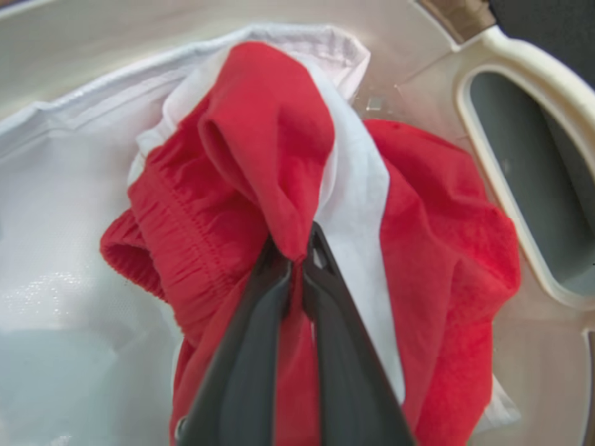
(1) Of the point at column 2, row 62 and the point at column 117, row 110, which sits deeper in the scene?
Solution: Probably the point at column 117, row 110.
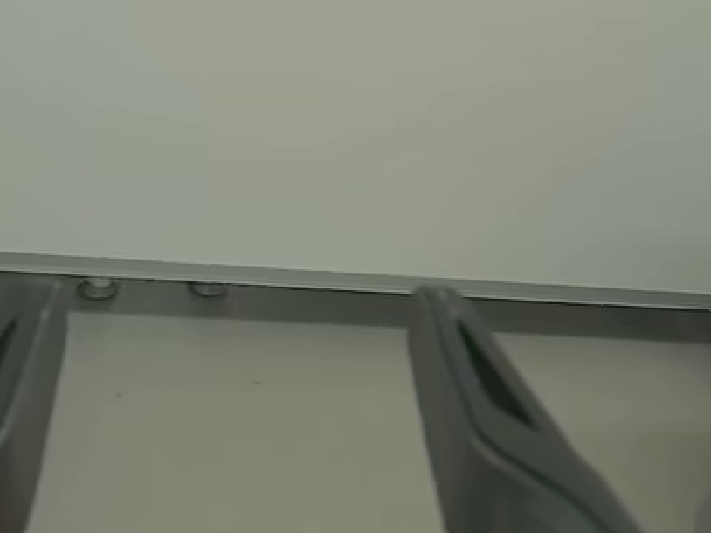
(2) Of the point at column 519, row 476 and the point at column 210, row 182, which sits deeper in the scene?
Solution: Probably the point at column 210, row 182.
